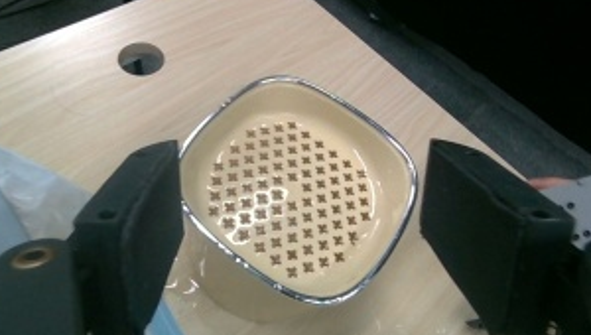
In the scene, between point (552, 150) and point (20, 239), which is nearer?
point (20, 239)

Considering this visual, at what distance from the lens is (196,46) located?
0.479m

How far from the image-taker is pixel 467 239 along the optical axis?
8.8cm

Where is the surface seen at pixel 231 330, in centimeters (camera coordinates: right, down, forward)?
(-5.1, 12.8, 34.2)

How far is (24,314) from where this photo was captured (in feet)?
0.177

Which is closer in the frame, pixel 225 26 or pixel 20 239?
pixel 20 239

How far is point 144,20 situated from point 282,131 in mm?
271

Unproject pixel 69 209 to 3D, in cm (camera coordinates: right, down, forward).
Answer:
(-8.4, 1.6, 15.4)

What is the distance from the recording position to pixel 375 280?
39.2cm

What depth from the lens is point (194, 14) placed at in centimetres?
50.3

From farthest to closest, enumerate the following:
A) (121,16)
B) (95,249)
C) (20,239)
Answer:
(121,16)
(20,239)
(95,249)

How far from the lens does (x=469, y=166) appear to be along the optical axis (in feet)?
0.296

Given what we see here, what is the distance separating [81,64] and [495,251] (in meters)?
0.455

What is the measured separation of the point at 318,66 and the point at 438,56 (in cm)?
110.1

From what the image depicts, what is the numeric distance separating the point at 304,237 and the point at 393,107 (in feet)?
0.888

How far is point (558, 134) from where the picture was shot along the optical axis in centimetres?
132.8

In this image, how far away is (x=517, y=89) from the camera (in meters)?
1.332

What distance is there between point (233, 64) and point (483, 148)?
30.1 centimetres

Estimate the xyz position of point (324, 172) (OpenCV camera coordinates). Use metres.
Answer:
(0.020, 0.003, 0.312)

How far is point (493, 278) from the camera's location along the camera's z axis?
0.080 m

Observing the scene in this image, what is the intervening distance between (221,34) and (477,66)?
1116mm

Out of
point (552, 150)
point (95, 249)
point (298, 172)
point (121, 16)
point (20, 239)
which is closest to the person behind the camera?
point (95, 249)
